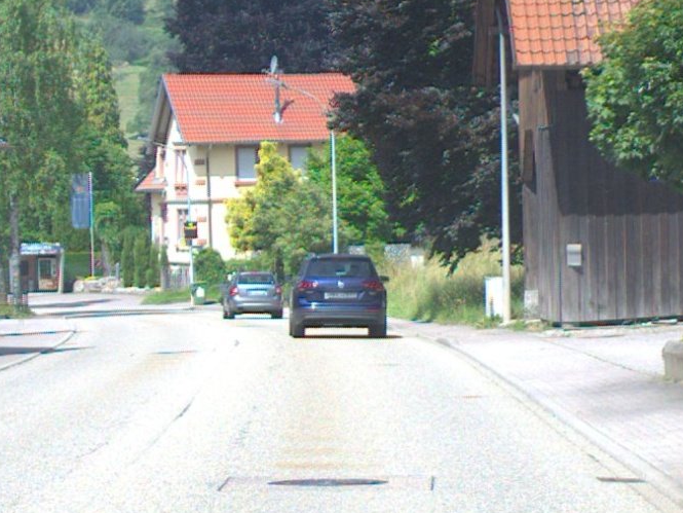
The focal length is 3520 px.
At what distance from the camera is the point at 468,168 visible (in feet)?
250

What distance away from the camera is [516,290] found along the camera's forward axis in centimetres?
6959

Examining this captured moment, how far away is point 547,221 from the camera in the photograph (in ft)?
247

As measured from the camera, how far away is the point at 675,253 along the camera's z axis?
60.9 m

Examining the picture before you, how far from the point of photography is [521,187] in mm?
74722

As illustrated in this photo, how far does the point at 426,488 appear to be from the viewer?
22909 millimetres
